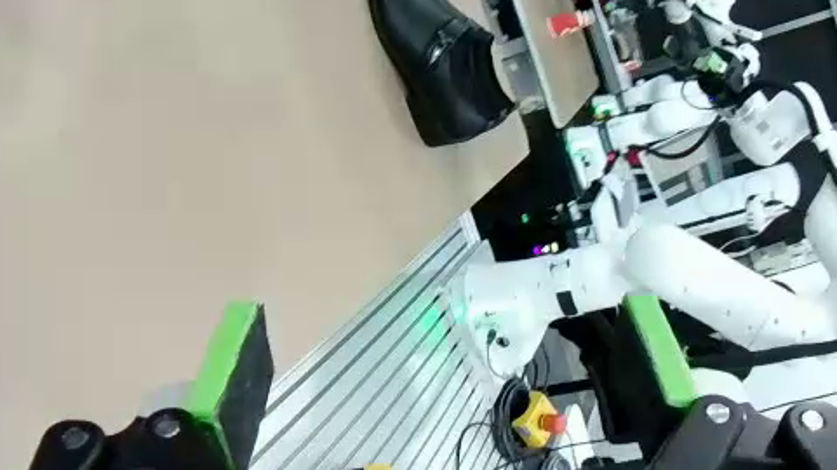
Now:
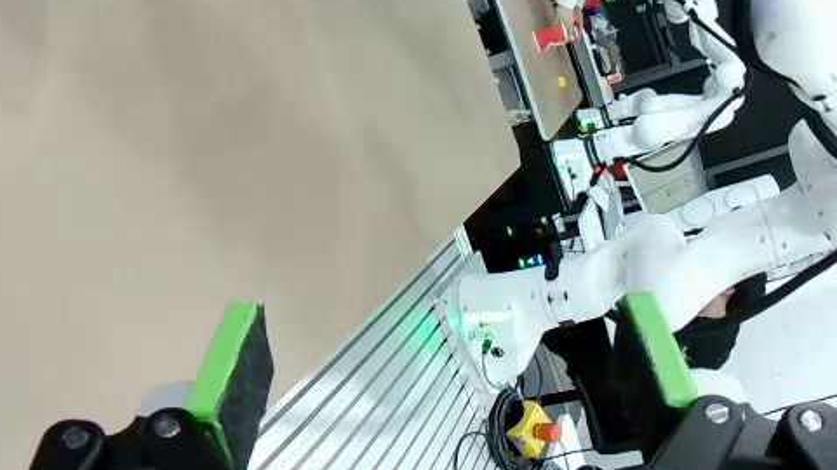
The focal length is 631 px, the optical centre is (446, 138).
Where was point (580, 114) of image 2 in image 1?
[595, 100]
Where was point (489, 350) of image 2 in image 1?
[494, 340]
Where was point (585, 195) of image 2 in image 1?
[599, 183]
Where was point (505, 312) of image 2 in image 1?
[511, 302]
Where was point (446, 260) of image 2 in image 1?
[452, 249]
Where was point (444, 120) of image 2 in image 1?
hidden
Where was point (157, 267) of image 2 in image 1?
[143, 258]
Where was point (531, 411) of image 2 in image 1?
[536, 402]
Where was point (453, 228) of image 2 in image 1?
[458, 217]
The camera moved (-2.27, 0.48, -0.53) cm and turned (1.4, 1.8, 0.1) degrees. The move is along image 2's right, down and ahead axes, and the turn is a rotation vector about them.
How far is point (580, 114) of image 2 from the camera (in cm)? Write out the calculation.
Same point in image 1: (595, 100)
Lens distortion: small
Corrected for the turn = (595, 100) rotated by (-1.4, -1.8, -0.1) degrees = (574, 115)
Disparity in x = 574 - 580 = -6 px, too small to triangulate
Depth ≈ 281.1 cm
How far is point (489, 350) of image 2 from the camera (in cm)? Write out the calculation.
Same point in image 1: (494, 340)
Lens distortion: too large to triangulate
Depth ≈ 102.6 cm
